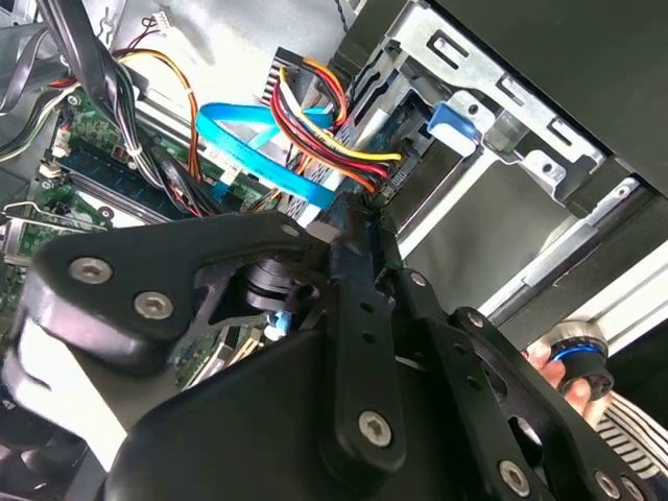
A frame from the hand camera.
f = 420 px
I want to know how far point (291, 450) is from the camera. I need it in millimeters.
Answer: around 61 mm
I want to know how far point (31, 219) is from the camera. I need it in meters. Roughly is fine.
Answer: around 0.29 m
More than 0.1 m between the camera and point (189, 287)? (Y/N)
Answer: N
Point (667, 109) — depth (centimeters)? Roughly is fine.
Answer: around 12 cm
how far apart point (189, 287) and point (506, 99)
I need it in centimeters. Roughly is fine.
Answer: around 10 cm
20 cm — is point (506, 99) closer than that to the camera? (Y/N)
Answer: Y
